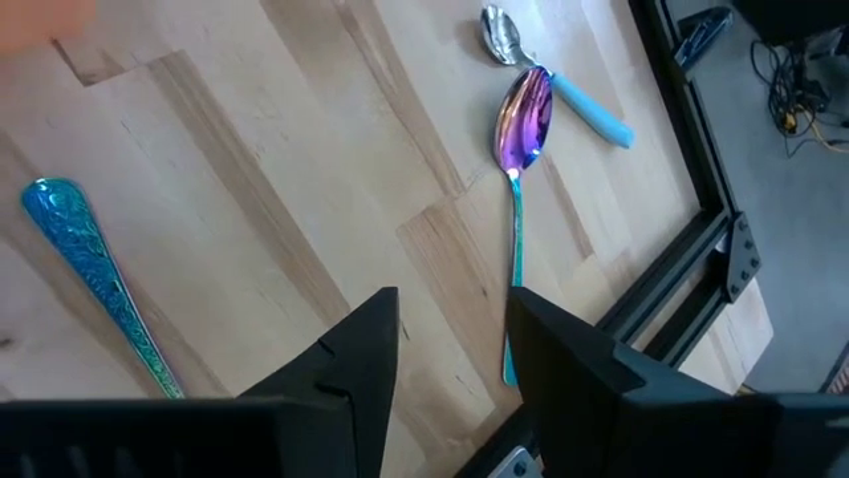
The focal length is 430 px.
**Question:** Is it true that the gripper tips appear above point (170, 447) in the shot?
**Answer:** yes

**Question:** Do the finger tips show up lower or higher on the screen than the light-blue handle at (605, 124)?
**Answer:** lower

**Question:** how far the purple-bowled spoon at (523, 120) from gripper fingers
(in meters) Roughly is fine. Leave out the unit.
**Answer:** 0.20

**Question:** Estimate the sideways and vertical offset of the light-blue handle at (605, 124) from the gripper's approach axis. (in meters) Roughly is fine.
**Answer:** right by 0.13, then up by 0.02

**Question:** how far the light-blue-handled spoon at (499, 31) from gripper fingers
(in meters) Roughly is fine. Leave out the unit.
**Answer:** 0.23

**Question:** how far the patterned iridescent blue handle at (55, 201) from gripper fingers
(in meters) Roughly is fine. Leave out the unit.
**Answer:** 0.18

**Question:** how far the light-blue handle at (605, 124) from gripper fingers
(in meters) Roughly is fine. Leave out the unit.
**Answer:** 0.27

